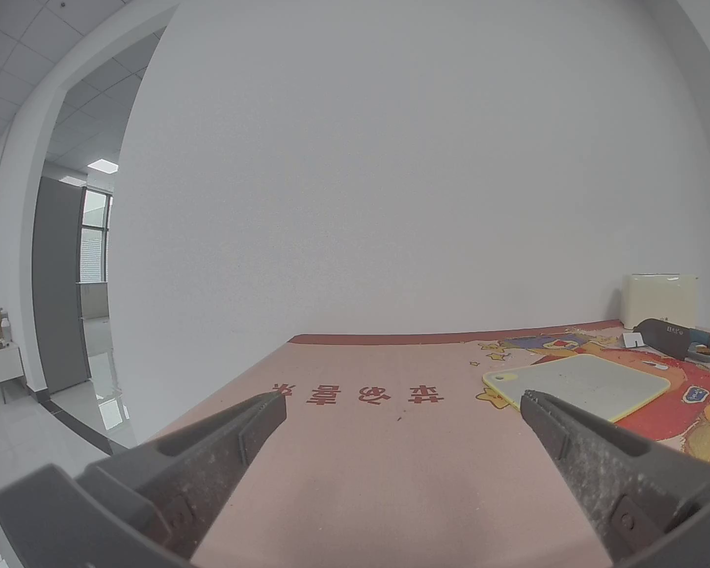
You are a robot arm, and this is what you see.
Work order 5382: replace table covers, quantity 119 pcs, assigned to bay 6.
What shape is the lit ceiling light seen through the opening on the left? Roughly rectangular
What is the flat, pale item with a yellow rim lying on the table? It is a cutting board.
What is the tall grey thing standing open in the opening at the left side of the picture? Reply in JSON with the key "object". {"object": "door"}
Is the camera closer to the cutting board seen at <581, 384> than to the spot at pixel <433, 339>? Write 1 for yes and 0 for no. 1
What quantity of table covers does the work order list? The work order lists 119 pcs of table covers.
